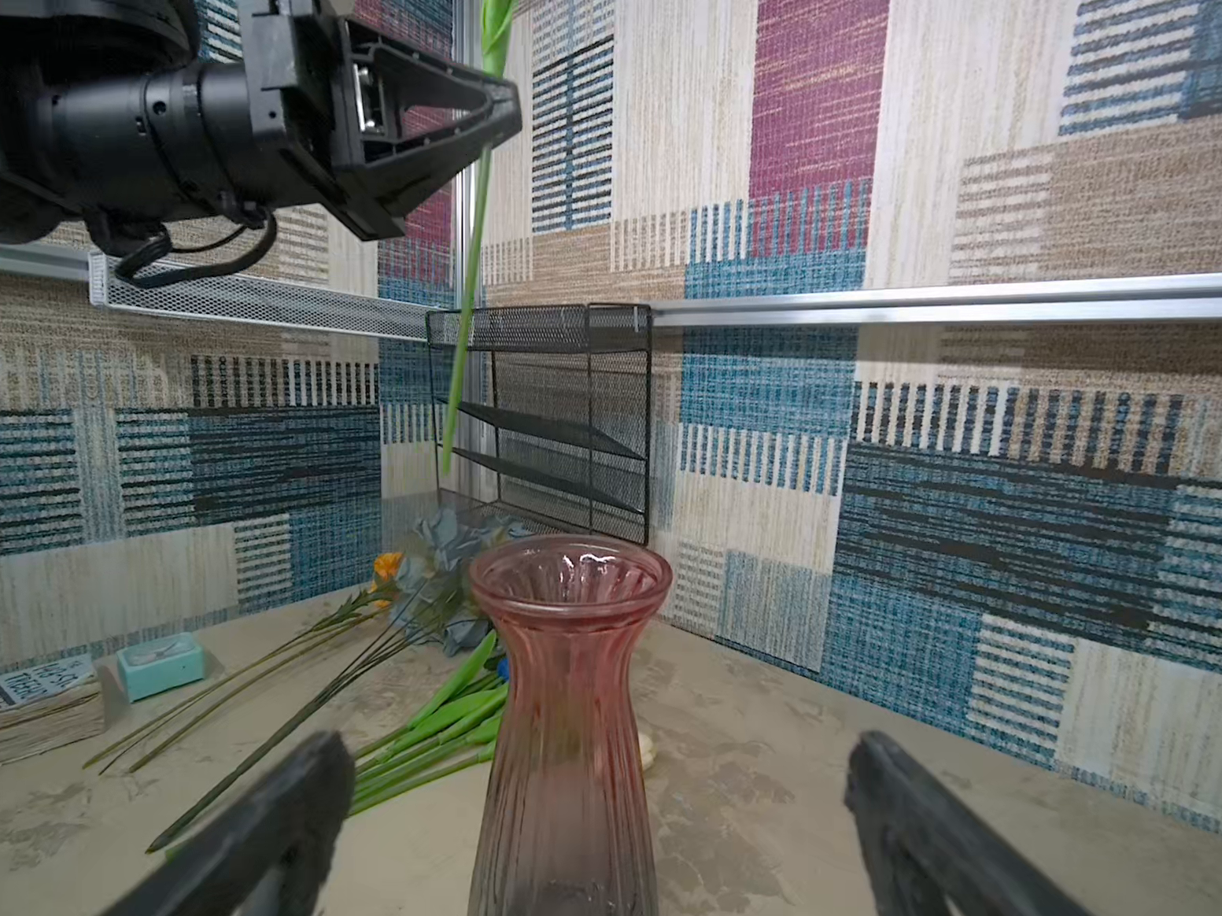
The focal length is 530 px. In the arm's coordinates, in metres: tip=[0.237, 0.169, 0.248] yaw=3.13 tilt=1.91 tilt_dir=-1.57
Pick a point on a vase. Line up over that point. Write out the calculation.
Vase: pixel (546, 788)
Going straight down, the gripper lands: below the picture
Error right in the picture ≈ -0.017 m
Error up in the picture ≈ 0.139 m
Picture right, in the arm's axes = (cos(yaw), sin(yaw)) = (cos(3.13), sin(3.13)) = (-1.000, 0.012)
Picture up, in the arm's axes = (-sin(yaw), cos(yaw)) = (-0.012, -1.000)
Move = error right × picture right + error up × picture up = -0.017 × (-1.000, 0.012) + 0.139 × (-0.012, -1.000) = (0.015, -0.139) m
New position = tip + move = (0.237, 0.169) + (0.015, -0.139) = (0.252, 0.030) m
Length of the move = √(0.015² + (-0.139)²) = 0.140 m
Already lined up (within 0.02 m)? 0.140 ≥ 0.02, so no
